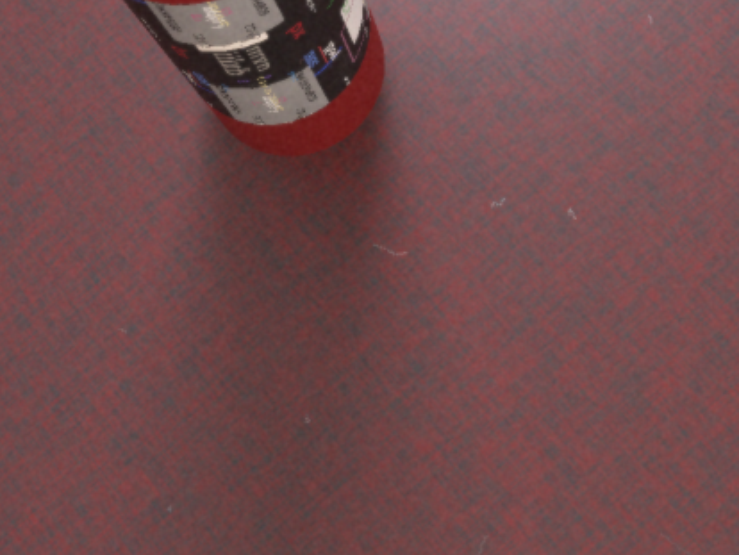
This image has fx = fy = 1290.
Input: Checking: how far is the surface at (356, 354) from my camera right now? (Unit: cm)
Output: 51.0
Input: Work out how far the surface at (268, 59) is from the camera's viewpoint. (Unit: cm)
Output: 43.5
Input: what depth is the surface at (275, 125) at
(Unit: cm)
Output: 49.5
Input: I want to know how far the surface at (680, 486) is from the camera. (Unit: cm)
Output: 48.1
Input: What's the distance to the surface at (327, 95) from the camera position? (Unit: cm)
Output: 48.5
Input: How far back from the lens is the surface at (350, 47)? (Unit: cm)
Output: 47.3
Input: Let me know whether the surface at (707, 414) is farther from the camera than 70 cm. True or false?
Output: False.
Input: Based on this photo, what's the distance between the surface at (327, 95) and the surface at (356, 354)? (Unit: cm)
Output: 10.2
